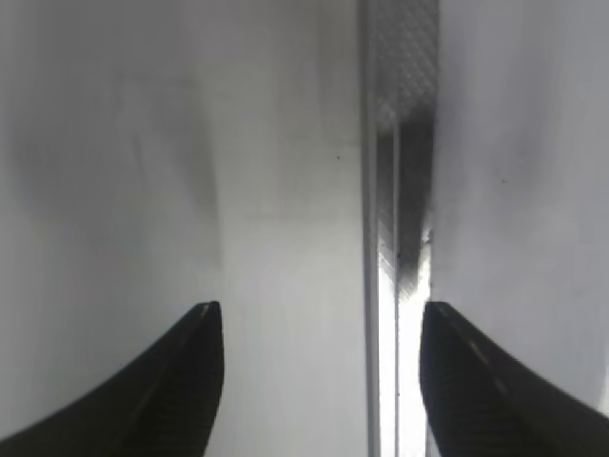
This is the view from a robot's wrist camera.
* **distance from camera to the spot at <601, 73> (mm):** 127
* **the spot at <38, 16> → the spot at <334, 103> length (mm):** 83
* **distance between the spot at <193, 423> and the spot at <589, 348> (mm):** 131
* **the spot at <601, 73> distance from the spot at <127, 104> (mm):** 130
* **distance camera to the spot at <38, 16> (mm):** 127
* **the spot at <193, 423> distance from lens (mm):** 98
